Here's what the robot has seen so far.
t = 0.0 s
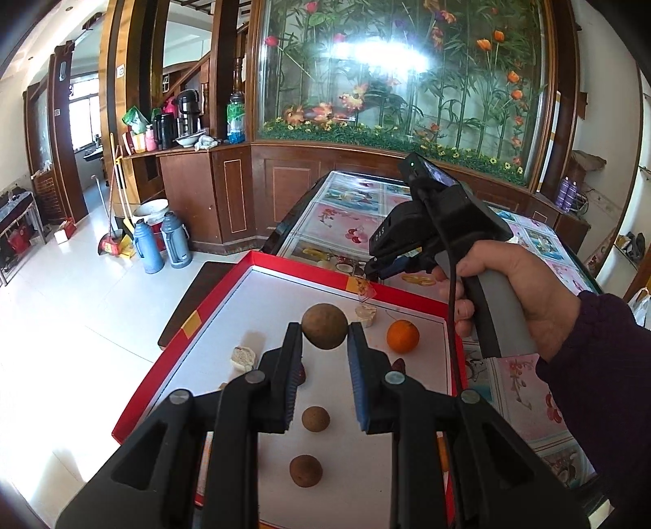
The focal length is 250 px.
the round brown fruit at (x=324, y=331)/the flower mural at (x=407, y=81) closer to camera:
The round brown fruit
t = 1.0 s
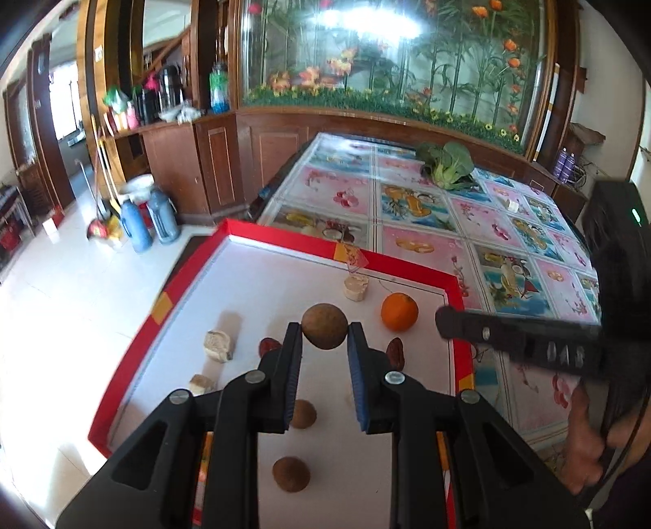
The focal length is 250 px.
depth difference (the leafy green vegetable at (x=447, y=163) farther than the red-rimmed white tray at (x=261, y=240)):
15.5 cm
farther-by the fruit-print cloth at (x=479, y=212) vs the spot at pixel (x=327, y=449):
27.0 cm
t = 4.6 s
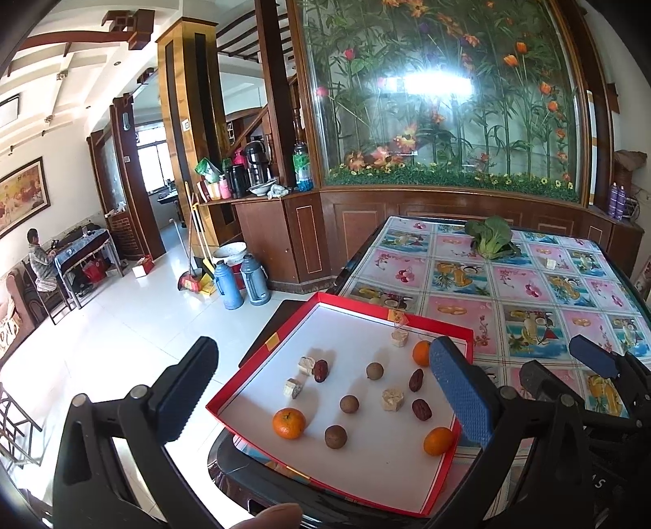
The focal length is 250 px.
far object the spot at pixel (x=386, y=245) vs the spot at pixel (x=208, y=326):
The spot at pixel (x=208, y=326)
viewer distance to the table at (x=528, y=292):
37.3 cm
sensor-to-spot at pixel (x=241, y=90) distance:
417.5 cm
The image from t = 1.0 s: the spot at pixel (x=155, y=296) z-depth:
110.7 cm
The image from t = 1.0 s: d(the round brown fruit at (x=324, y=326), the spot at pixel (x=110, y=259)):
184.8 cm
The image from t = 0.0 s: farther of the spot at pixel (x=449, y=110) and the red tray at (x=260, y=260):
The spot at pixel (x=449, y=110)
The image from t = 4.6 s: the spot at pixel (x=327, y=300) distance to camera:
41.5 cm
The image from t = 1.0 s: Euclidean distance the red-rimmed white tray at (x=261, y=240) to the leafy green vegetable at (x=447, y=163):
39.4 cm
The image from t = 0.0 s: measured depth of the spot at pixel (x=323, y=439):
16.1 cm
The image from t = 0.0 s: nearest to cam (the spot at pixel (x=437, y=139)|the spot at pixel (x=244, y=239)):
The spot at pixel (x=437, y=139)
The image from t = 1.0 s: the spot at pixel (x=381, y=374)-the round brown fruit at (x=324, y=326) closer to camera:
The spot at pixel (x=381, y=374)
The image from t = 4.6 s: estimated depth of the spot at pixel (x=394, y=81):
109.0 cm
